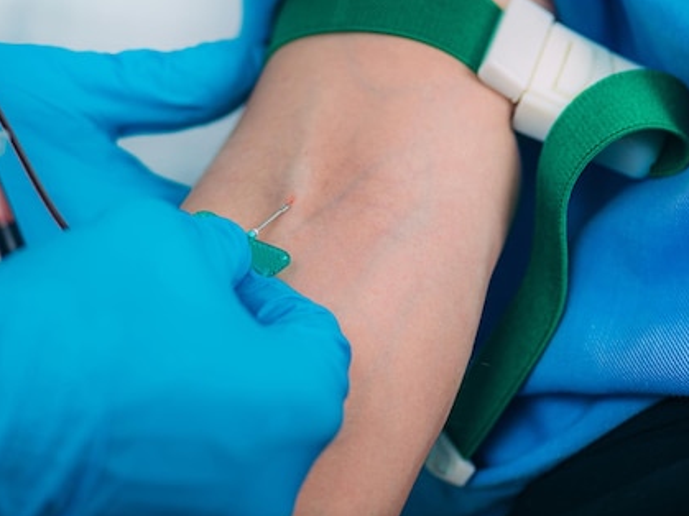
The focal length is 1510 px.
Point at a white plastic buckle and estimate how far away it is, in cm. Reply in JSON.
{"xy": [556, 79], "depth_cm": 45.2}
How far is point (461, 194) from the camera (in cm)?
44.0
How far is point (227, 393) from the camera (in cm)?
35.3
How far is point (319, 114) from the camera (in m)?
0.46
